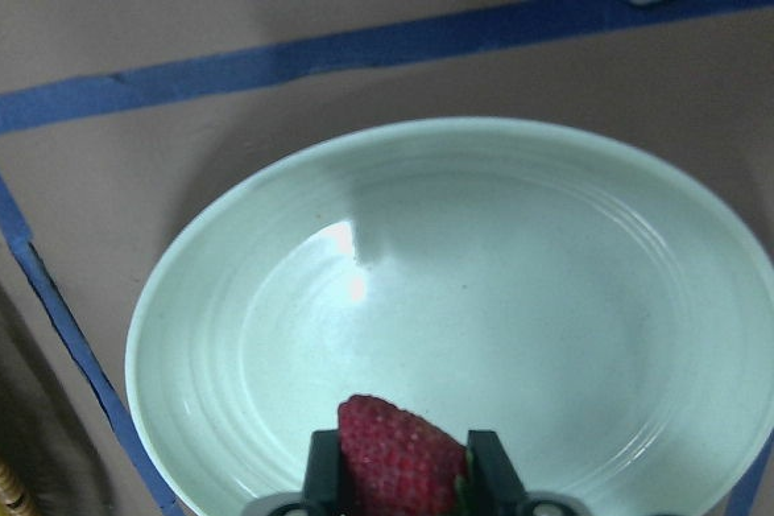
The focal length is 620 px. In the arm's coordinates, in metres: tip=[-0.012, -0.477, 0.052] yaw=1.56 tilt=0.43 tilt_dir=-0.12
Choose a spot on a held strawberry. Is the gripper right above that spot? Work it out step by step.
Held strawberry: at (394, 491)
Where the gripper would land: (406, 464)
Offset right in the image ≈ -0.003 m
Offset up in the image ≈ 0.015 m (measured in the arm's xy plane; from this camera angle, the point appears below the landing spot)
Image right, in the arm's axes = (cos(yaw), sin(yaw)) = (cos(1.56), sin(1.56)) = (0.011, 1.000)
Image up, in the arm's axes = (-sin(yaw), cos(yaw)) = (-1.000, 0.011)
Move = offset right * image right + offset up * image up = -0.003 * (0.011, 1.000) + 0.015 * (-1.000, 0.011) = (-0.015, -0.003) m
Target = tip + move = (-0.012, -0.477) + (-0.015, -0.003) = (-0.027, -0.480) m
Distance to move = sqrt((-0.015)^2 + (-0.003)^2) = 0.015 m
Lined up (within 0.02 m)? 0.015 < 0.02, so yes
